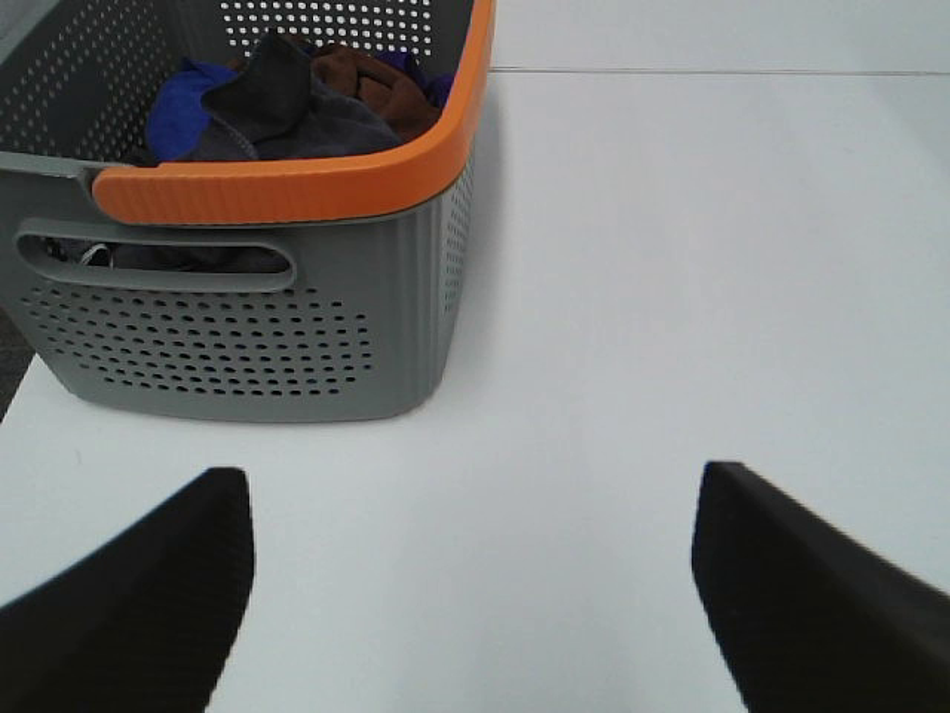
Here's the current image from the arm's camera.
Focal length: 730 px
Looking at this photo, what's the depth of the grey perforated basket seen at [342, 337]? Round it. 14 inches
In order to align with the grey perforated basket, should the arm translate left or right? left
